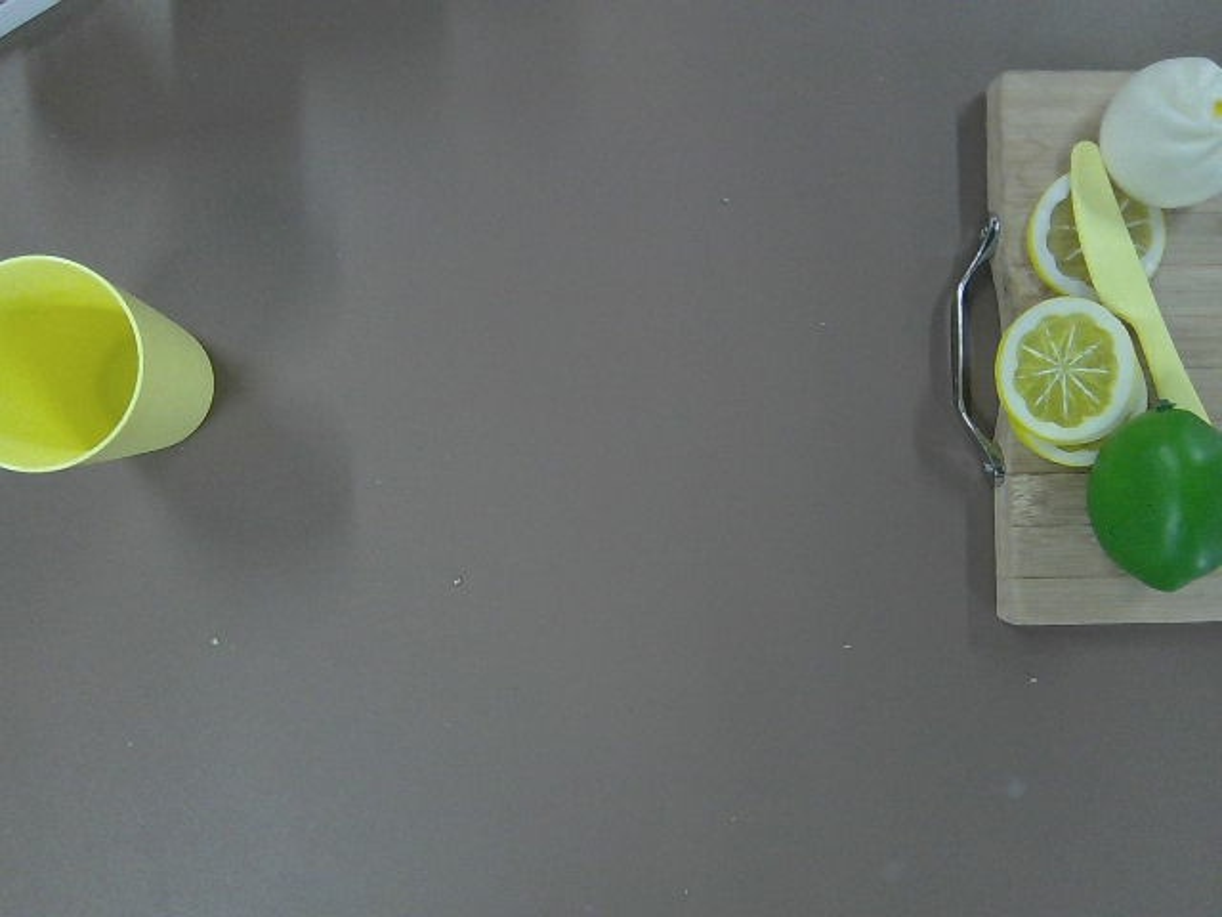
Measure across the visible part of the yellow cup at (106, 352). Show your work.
True size ~ 6.9 cm
Edge pixels: (106, 279), (106, 459)
Size in the image = 459 - 279 = 180 px
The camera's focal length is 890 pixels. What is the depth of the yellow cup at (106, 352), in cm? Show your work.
Distance from the camera = focal length * true size / size in the image = 890 * 6.9 / 180 = 34.1 cm
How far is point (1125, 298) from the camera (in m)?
0.364
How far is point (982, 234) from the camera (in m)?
0.384
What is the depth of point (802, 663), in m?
0.385
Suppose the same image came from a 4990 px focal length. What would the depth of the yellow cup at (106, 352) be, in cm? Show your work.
Distance from the camera = focal length * true size / size in the image = 4990 * 6.9 / 180 = 191.3 cm
